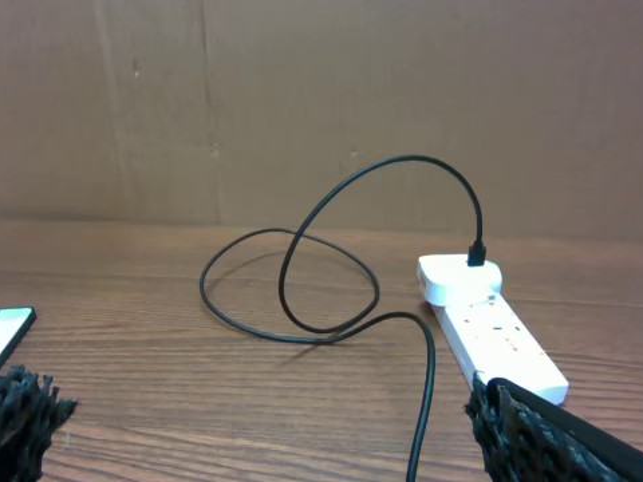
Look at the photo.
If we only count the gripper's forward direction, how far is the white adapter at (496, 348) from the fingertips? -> 20.7 centimetres along the approach axis.
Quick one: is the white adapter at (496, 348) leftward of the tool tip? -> nope
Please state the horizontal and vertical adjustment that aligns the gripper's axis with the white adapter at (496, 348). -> Go 17.9 centimetres right and 15.1 centimetres down.
